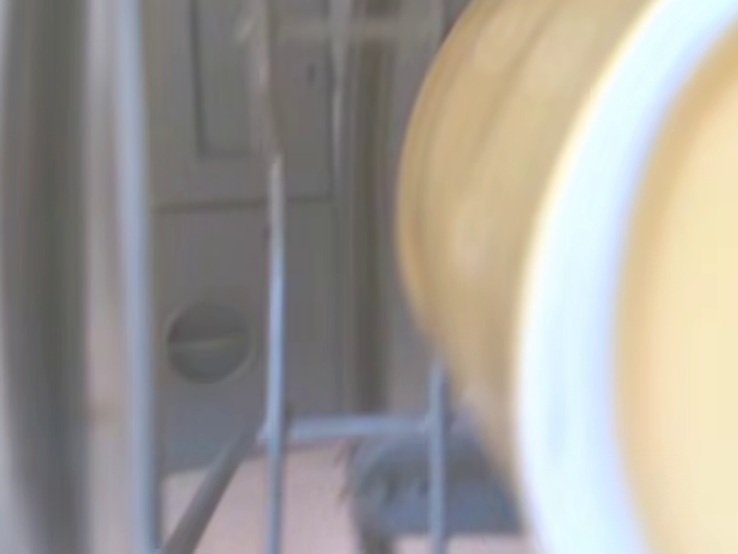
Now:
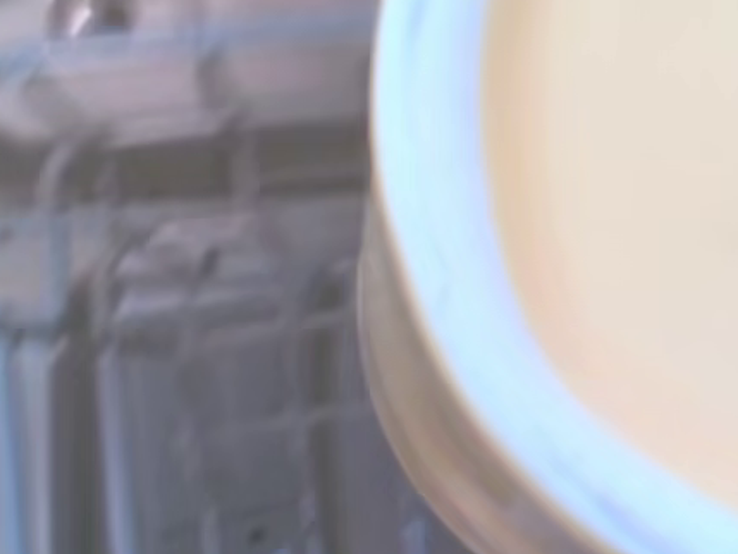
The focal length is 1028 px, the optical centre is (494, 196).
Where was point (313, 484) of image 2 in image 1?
[346, 187]
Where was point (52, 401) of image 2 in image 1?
[7, 22]
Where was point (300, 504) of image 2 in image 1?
[326, 210]
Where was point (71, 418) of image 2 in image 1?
[32, 50]
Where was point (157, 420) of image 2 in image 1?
[148, 72]
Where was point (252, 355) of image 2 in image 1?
[281, 8]
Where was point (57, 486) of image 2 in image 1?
[9, 135]
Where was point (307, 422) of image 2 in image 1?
[345, 108]
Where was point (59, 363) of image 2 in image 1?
out of view
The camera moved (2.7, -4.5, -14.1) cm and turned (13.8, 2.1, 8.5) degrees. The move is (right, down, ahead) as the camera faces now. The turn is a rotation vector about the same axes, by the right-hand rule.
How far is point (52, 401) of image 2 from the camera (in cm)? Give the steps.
Match in image 1: (7, 22)
Lens distortion: small
Corrected for the turn = (7, 22) rotated by (-13.8, -2.1, -8.5) degrees = (-41, 347)
Disparity in x = -41 - 52 = -93 px
Pixels from centre = -41 - 494 = -535 px
Depth = (focal length * move right - pixels from centre * move ahead) / disparity = (1028 * 2.7 - (-535) * (-14.1)) / (-93) = (2775.6 - 7543.5) / (-93) = -4767.9 / (-93) = 51.3 cm
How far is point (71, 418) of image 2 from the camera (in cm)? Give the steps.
Match in image 1: (32, 50)
Lens distortion: small
Corrected for the turn = (32, 50) rotated by (-13.8, -2.1, -8.5) degrees = (-14, 372)
Disparity in x = -14 - 71 = -85 px
Pixels from centre = -14 - 494 = -508 px
Depth = (focal length * move right - pixels from centre * move ahead) / disparity = (1028 * 2.7 - (-508) * (-14.1)) / (-85) = (2775.6 - 7162.8) / (-85) = -4387.2 / (-85) = 51.6 cm
